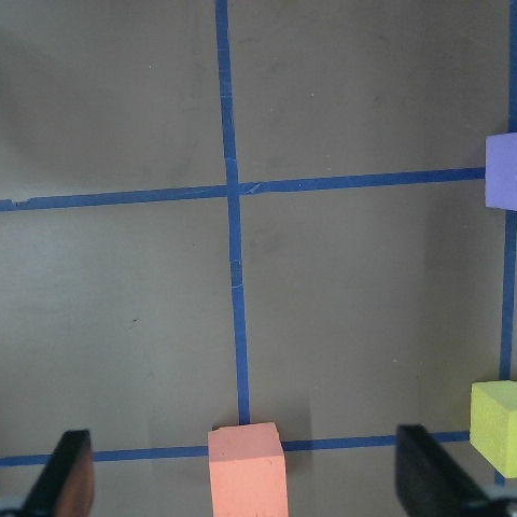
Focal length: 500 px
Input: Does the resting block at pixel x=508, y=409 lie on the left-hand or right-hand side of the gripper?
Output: right
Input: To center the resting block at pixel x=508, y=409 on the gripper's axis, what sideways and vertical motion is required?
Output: 23.2 centimetres right; 9.0 centimetres down.
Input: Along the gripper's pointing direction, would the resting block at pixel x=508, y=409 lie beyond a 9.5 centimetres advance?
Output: Yes.
